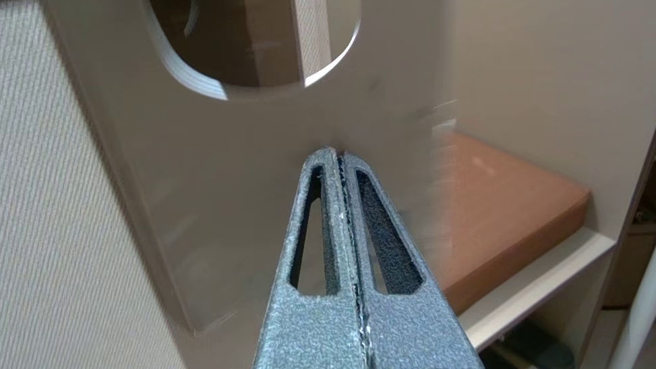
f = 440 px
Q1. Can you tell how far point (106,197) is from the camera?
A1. Roughly 16.0 centimetres.

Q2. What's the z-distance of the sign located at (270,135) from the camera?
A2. Roughly 13.9 centimetres.

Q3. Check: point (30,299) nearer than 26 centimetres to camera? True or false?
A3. True.

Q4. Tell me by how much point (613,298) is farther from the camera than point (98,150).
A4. Roughly 104.4 centimetres.

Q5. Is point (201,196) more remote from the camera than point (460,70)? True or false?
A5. False.

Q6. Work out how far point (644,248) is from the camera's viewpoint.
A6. Roughly 109.1 centimetres.

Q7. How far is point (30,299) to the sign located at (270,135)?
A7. Roughly 11.4 centimetres.

